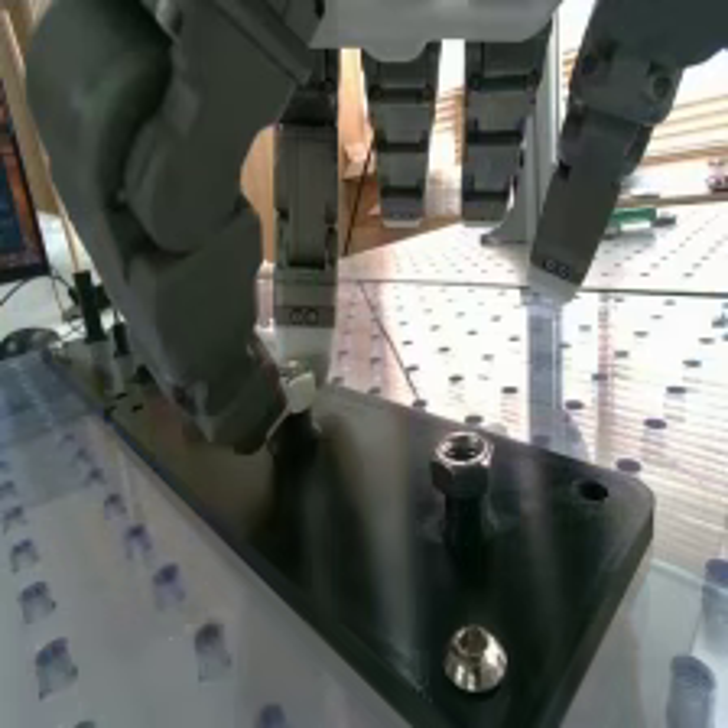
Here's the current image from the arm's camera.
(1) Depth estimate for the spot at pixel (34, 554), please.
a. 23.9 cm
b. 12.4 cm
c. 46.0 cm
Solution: b
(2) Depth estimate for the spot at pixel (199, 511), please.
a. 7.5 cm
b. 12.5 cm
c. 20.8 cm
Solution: b
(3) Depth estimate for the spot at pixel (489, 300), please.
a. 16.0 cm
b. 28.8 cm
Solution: b
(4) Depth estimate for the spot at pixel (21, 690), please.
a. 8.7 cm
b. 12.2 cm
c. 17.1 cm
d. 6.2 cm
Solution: a
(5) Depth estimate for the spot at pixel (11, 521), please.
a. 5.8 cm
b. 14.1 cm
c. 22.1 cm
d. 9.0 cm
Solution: b
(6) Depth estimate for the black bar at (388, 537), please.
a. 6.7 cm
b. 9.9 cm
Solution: b
